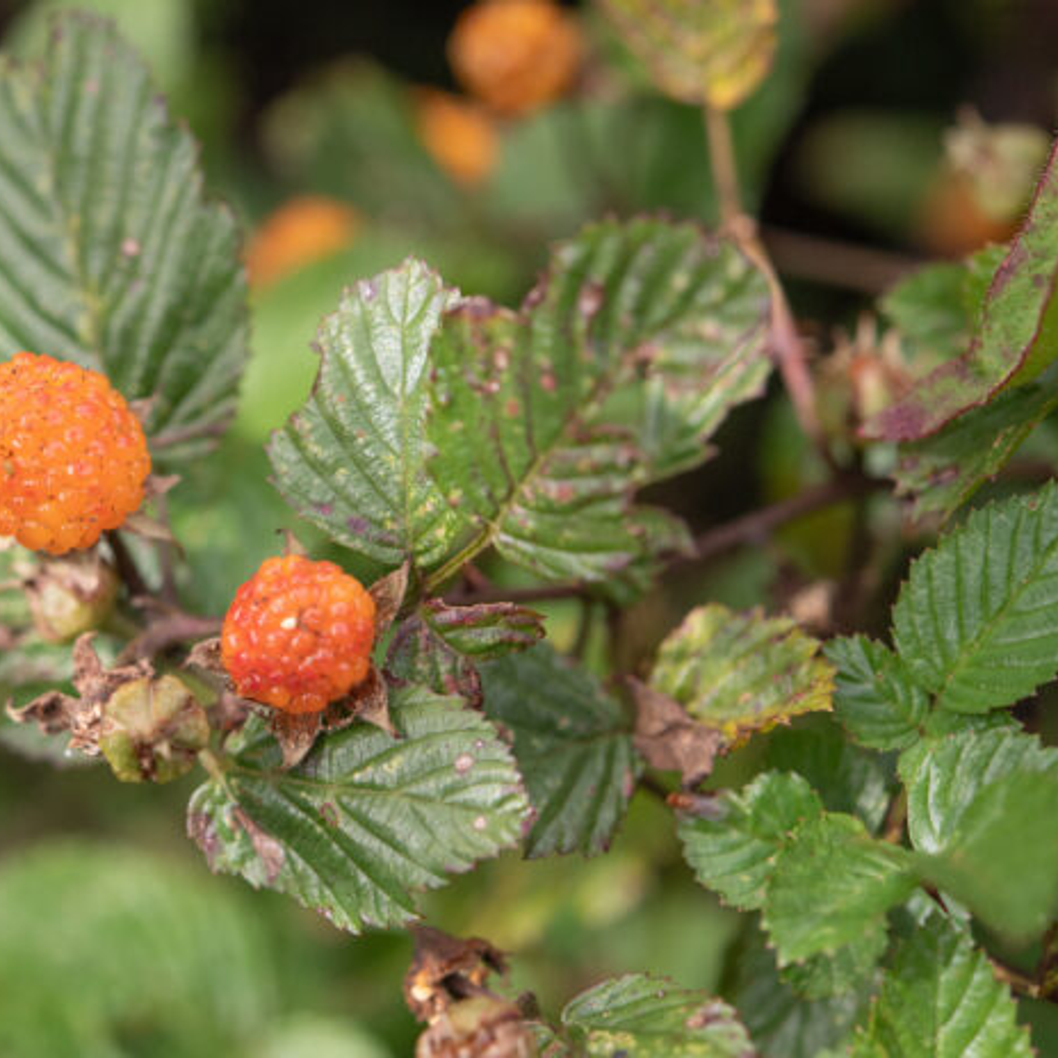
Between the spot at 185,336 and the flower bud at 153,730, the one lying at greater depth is the spot at 185,336.
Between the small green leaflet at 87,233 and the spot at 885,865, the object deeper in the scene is the small green leaflet at 87,233.
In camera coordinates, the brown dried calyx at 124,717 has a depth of 140 mm.
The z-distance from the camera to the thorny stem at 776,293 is 175 mm.
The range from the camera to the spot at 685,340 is 163 mm.
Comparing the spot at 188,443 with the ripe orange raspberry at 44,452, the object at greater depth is the spot at 188,443.
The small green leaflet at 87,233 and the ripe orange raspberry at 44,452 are 38 mm apart.
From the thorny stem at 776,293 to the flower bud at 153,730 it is 69 mm.
